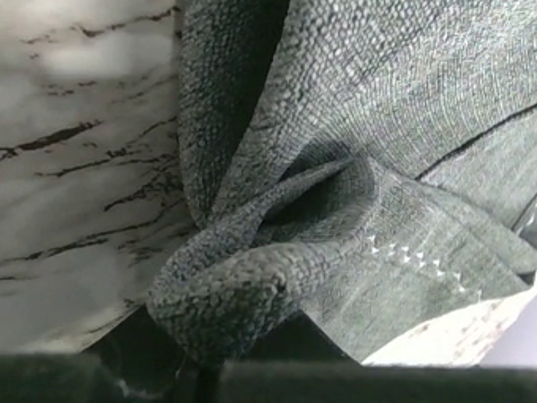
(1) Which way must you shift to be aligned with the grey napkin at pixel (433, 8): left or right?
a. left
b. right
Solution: b.
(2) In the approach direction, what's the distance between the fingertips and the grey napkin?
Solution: 8 millimeters
